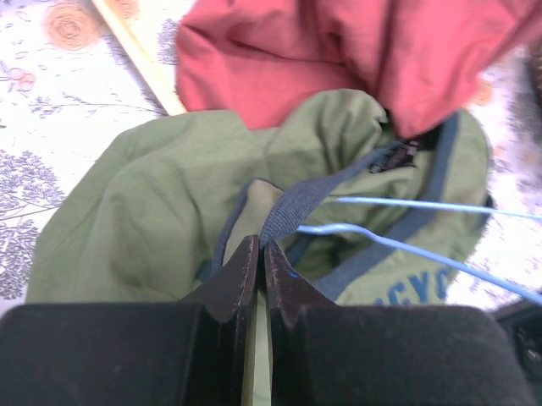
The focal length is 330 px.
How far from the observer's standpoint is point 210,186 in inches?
9.02

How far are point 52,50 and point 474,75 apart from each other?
1.100 feet

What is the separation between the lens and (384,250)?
9.31 inches

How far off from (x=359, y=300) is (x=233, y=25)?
0.742 ft

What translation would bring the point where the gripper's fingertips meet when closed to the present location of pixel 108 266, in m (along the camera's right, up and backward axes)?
(-0.093, -0.019, -0.052)

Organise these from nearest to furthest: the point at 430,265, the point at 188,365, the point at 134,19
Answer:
the point at 188,365
the point at 134,19
the point at 430,265

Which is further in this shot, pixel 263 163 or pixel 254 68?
pixel 254 68

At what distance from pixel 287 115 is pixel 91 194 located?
0.170m

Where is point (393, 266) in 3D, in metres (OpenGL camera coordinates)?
(0.107, -0.050, -0.274)

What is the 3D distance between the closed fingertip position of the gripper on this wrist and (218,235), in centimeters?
9.5

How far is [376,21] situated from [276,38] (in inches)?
2.96

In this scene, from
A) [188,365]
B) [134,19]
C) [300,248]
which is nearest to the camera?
[188,365]

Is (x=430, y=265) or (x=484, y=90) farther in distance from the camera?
(x=484, y=90)

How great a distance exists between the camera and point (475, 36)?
10.28 inches

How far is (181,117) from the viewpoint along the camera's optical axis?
23.4 centimetres

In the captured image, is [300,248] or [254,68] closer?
[300,248]

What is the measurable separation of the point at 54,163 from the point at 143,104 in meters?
0.079

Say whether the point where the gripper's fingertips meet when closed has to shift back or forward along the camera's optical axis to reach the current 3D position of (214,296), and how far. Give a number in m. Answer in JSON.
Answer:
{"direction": "back", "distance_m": 0.067}

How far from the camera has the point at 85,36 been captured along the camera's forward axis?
0.248 m

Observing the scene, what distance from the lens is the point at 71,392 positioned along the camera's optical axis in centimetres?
2.9

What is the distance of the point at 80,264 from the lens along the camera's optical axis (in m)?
0.219

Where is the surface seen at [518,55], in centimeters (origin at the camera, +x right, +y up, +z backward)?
(29.3, 17.4, -37.9)

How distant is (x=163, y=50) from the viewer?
0.866ft

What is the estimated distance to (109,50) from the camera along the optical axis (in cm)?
25.3

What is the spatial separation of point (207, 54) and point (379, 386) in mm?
253

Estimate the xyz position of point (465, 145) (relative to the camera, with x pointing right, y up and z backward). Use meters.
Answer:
(0.174, 0.052, -0.284)

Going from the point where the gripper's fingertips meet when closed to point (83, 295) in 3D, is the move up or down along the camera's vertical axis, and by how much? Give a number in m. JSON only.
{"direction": "down", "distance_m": 0.036}
